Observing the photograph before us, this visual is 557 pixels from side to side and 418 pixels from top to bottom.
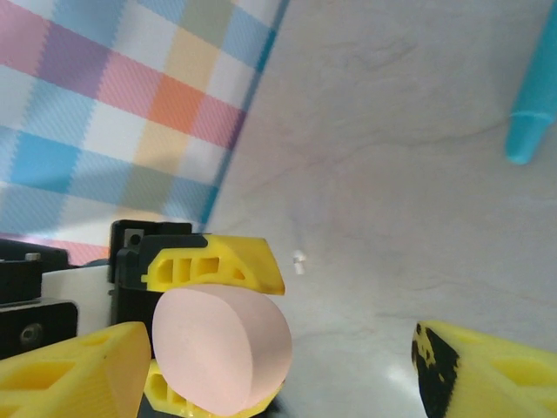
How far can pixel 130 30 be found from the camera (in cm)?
57.0

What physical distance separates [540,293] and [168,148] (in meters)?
0.610

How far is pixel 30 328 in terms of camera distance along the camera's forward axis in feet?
0.435

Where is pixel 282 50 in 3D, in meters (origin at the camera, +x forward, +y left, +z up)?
(0.622, -0.015, 0.291)

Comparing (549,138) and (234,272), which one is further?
(549,138)

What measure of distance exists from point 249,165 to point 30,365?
0.565m

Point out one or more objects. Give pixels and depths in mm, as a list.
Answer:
- case (222, 348): 111 mm
- tiny white earbud (298, 261): 470 mm
- teal pen (533, 122): 268 mm

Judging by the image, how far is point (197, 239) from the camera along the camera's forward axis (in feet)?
0.490

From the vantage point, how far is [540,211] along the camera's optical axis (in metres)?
0.273

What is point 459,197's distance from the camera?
32.3 centimetres

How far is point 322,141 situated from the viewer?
487mm

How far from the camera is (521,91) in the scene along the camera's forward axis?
0.276 m

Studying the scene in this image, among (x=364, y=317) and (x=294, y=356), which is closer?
(x=364, y=317)

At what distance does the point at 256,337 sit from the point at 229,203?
21.74 inches

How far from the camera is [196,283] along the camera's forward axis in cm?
14.8

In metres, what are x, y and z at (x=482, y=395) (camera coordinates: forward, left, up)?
(0.063, -0.039, -0.034)

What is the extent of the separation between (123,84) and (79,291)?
52.0cm

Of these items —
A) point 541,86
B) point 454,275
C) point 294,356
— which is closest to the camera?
point 541,86
